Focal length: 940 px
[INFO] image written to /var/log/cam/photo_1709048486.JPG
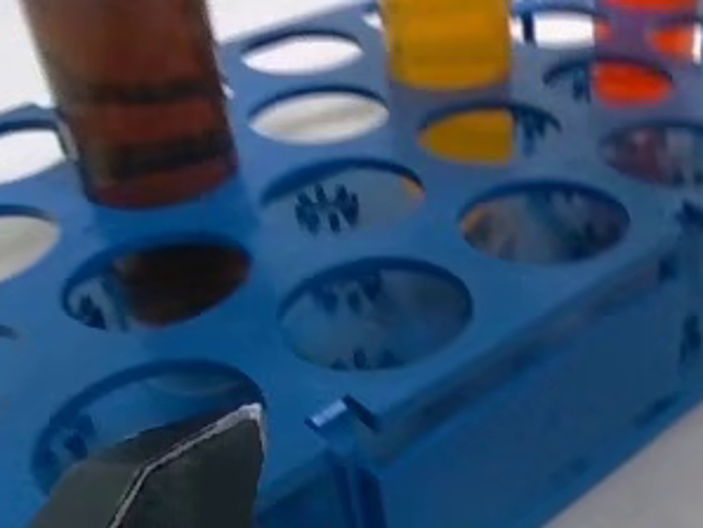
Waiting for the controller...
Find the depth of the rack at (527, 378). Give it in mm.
It's 135 millimeters away.
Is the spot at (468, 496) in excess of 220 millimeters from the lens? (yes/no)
no
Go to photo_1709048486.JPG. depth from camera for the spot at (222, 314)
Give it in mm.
Close to 139 millimeters.
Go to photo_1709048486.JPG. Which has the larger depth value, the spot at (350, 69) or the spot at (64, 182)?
I think the spot at (350, 69).
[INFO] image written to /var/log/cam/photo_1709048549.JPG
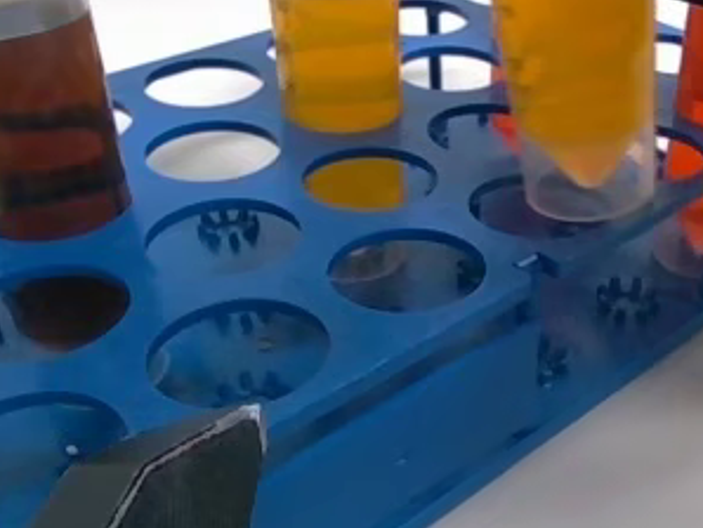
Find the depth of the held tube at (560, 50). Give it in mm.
165 millimeters.
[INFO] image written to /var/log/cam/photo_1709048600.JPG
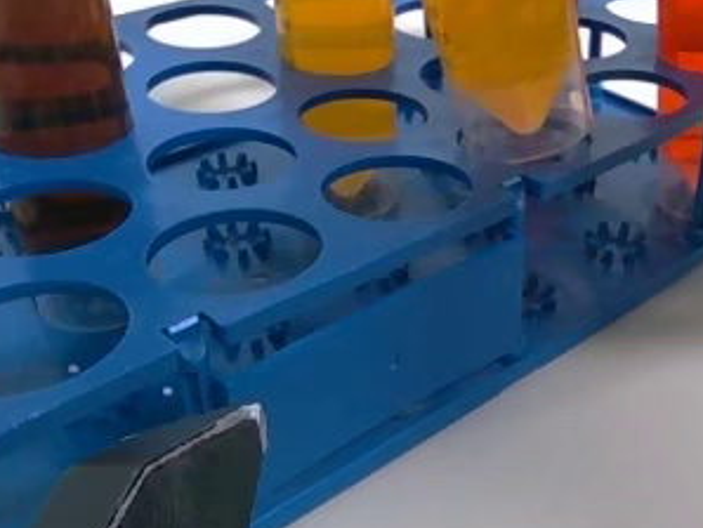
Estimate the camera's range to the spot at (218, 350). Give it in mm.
Close to 143 millimeters.
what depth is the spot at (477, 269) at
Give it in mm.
Around 172 millimeters.
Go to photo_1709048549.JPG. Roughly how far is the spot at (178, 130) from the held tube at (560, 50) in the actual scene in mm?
The distance is about 93 millimeters.
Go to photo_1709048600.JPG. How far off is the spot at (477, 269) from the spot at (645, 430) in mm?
Close to 47 millimeters.
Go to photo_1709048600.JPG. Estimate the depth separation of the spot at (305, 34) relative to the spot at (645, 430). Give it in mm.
Roughly 48 millimeters.
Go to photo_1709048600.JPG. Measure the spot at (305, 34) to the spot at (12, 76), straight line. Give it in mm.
Close to 68 millimeters.
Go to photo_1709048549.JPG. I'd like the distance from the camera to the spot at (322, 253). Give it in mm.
About 172 millimeters.
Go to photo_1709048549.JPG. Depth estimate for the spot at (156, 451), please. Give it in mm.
82 millimeters or so.
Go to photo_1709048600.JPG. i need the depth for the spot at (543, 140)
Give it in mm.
Close to 183 millimeters.
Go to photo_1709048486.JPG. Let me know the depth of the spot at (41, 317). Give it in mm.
About 145 millimeters from the camera.
